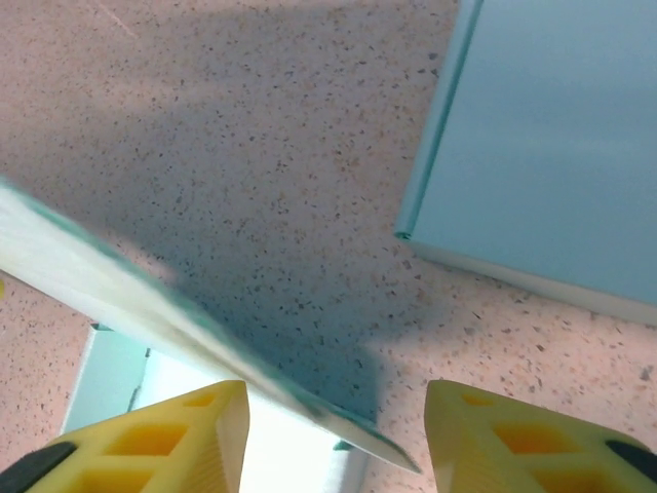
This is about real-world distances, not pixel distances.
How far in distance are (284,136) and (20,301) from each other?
254 mm

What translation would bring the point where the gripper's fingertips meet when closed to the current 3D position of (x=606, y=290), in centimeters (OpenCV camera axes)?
(8.2, -2.3, 2.7)

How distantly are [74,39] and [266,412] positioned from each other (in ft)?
1.144

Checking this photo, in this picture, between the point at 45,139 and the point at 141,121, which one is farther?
the point at 45,139

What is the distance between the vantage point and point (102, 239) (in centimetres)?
28.2

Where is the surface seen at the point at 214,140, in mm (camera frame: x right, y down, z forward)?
(-73, -70, 252)

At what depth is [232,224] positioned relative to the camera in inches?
9.27

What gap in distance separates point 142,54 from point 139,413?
0.304m

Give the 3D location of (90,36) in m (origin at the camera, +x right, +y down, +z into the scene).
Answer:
(-0.198, -0.177, 0.329)

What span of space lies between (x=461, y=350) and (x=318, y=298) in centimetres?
7.3

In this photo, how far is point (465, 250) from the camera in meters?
0.139

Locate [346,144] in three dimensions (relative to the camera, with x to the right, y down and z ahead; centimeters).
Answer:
(0.9, -5.6, 21.2)

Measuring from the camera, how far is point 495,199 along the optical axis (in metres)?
0.138

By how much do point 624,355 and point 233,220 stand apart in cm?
19.6

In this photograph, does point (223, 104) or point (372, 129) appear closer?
point (372, 129)

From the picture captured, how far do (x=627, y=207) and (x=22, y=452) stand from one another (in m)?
0.380

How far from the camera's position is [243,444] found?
91 millimetres

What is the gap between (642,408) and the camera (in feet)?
0.473

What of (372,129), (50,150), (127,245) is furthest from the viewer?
(50,150)

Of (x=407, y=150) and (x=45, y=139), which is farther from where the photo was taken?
(x=45, y=139)

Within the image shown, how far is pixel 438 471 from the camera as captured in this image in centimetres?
8.4

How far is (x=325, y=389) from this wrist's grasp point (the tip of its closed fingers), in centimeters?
10.7

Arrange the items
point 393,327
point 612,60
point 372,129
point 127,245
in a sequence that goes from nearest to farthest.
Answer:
point 612,60, point 393,327, point 372,129, point 127,245

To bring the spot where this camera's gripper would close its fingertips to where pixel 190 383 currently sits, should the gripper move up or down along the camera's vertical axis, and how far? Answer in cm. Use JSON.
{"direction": "down", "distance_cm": 4.0}

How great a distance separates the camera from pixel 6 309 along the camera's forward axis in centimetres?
31.7

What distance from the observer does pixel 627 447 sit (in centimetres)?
6.1

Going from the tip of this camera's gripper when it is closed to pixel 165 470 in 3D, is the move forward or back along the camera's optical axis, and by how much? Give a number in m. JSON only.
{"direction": "back", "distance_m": 0.037}
